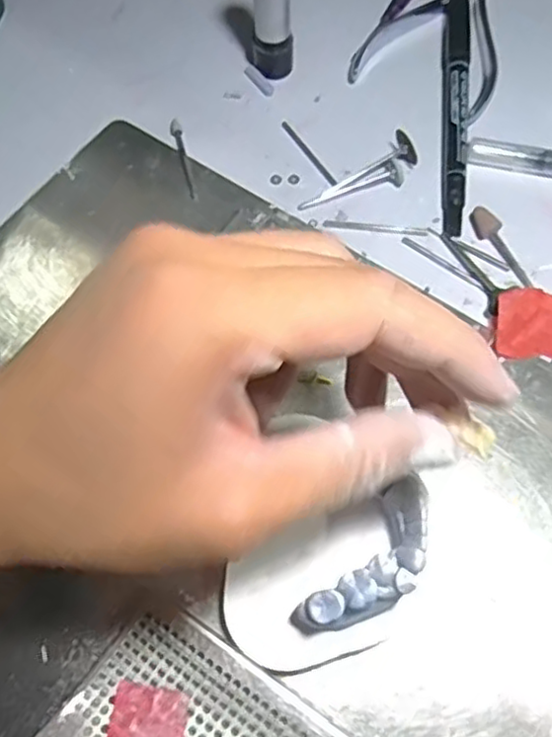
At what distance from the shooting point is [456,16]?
1.081ft

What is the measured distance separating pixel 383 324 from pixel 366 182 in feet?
0.539

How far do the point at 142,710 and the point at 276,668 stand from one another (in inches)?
1.64

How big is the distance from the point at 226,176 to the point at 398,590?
0.621 feet

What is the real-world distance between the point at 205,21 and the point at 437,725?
0.323 meters

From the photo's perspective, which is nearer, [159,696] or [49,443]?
[49,443]

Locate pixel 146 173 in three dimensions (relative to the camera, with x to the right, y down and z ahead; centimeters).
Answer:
(-5.8, -8.7, 30.9)

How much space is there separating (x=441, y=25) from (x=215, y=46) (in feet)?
0.369

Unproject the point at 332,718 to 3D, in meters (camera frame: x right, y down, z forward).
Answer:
(0.018, 0.109, 0.220)

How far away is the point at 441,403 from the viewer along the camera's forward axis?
191 millimetres

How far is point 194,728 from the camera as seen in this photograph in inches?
8.36

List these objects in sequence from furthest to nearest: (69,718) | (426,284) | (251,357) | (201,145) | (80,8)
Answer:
(80,8) → (201,145) → (426,284) → (69,718) → (251,357)

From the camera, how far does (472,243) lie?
0.289 metres

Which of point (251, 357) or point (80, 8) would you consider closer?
point (251, 357)

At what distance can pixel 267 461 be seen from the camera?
164 mm

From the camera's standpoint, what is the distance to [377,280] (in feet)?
0.510

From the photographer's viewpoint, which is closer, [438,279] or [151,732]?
[151,732]

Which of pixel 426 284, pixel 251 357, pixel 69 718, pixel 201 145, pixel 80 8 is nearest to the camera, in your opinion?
pixel 251 357

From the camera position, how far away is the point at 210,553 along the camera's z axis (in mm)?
163

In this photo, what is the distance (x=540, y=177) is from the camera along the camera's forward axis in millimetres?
302

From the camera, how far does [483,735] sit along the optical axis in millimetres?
218

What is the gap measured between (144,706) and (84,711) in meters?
0.017

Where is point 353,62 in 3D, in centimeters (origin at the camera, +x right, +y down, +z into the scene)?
(3.7, -14.6, 32.6)
